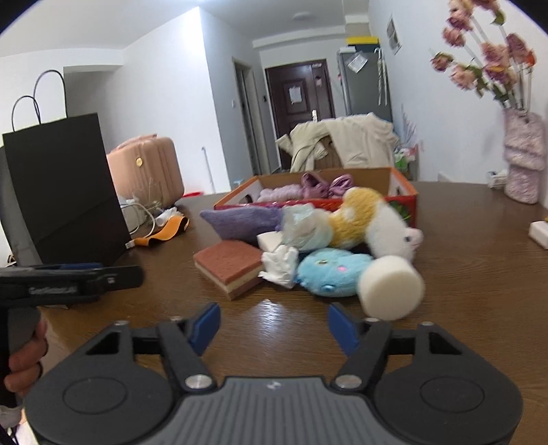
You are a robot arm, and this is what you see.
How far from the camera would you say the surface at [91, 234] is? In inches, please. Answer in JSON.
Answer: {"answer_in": 15.5}
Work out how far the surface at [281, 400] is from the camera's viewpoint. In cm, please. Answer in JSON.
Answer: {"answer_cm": 4.8}
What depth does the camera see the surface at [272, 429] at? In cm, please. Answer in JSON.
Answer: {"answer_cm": 4.0}
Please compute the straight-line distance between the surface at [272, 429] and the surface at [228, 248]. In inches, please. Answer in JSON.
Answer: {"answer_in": 12.2}
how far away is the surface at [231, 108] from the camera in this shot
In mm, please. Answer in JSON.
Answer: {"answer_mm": 2845}
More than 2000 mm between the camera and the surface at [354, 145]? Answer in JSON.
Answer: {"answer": false}
